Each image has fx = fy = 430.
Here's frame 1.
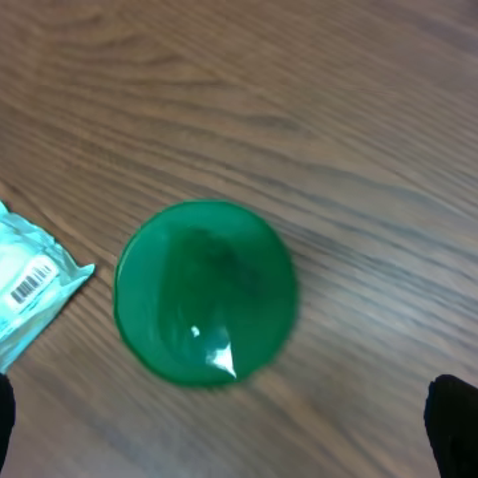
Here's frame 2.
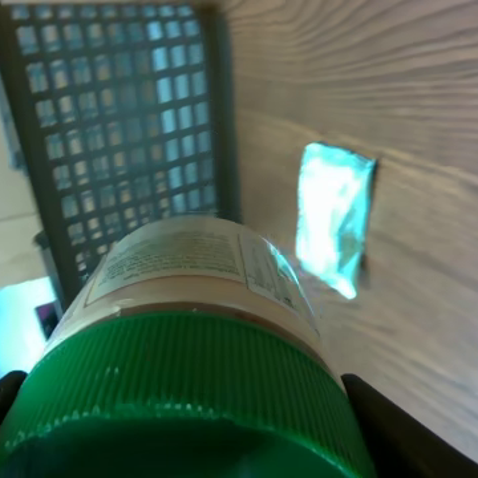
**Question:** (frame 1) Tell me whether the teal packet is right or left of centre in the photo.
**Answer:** left

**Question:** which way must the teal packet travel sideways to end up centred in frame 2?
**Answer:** left

